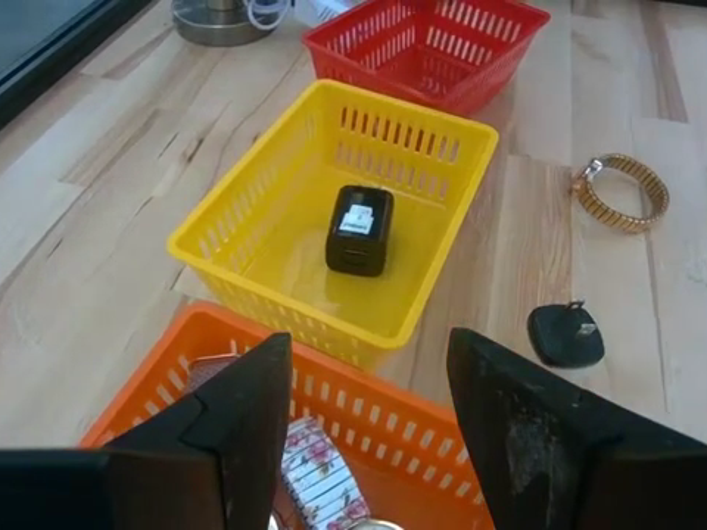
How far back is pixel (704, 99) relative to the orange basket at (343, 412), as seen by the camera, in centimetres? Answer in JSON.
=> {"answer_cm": 20.7}
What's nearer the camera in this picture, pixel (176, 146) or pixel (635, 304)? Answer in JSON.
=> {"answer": "pixel (635, 304)"}
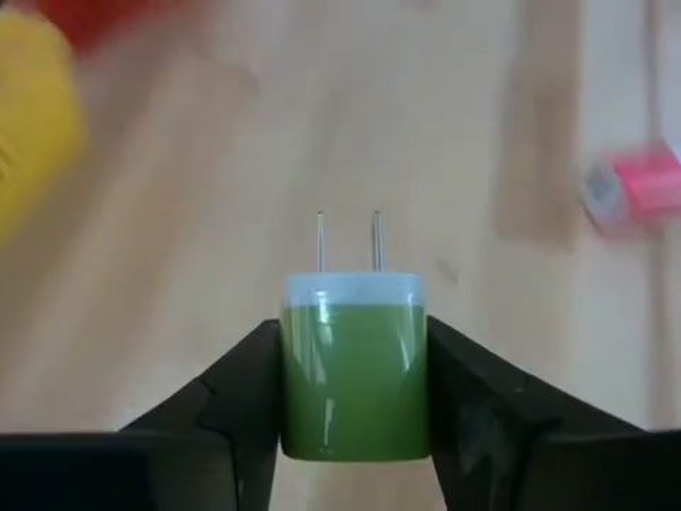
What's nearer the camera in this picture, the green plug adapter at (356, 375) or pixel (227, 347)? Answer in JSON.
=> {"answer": "green plug adapter at (356, 375)"}
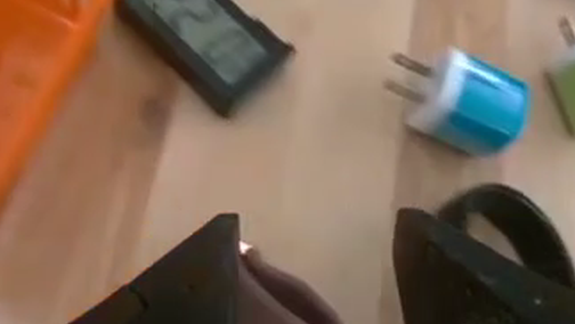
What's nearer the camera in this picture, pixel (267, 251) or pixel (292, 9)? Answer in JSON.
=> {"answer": "pixel (267, 251)"}
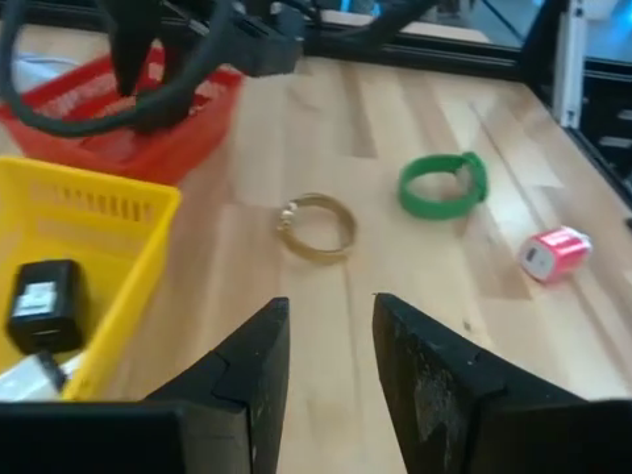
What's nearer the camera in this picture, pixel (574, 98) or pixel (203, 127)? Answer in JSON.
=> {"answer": "pixel (203, 127)"}
